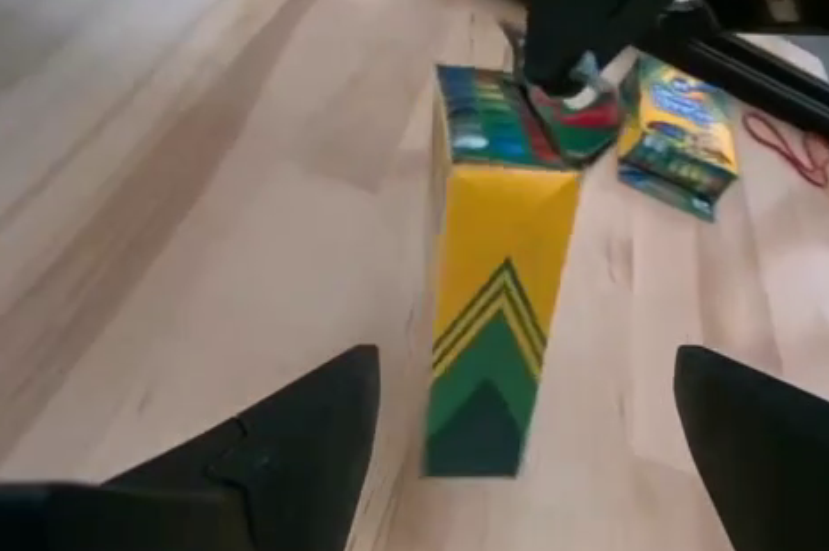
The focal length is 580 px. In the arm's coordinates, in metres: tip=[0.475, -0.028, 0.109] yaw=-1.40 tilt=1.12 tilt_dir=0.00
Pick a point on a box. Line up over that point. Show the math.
Box: at (675, 143)
Going straight down, the gripper lands at: (398, 549)
Gap right in the picture ≈ 0.141 m
Gap up in the picture ≈ 0.241 m
Picture right, in the arm's axes = (cos(yaw), sin(yaw)) = (cos(-1.40), sin(-1.40)) = (0.170, -0.985)
Picture up, in the arm's axes = (-sin(yaw), cos(yaw)) = (0.985, 0.170)
Move = gap right × picture right + gap up × picture up = 0.141 × (0.170, -0.985) + 0.241 × (0.985, 0.170) = (0.261, -0.098) m
Goal = tip + move = (0.475, -0.028) + (0.261, -0.098) = (0.736, -0.126) m
Length of the move = √(0.261² + (-0.098)²) = 0.279 m
Lined up already (within 0.02 m)? 0.279 ≥ 0.02, so no
